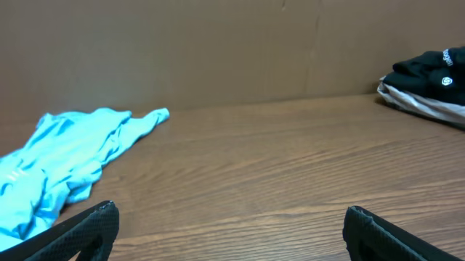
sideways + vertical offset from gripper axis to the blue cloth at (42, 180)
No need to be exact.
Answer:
Go 247 millimeters left and 120 millimeters down.
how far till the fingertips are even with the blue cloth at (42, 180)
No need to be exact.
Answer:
Approximately 173 millimeters.
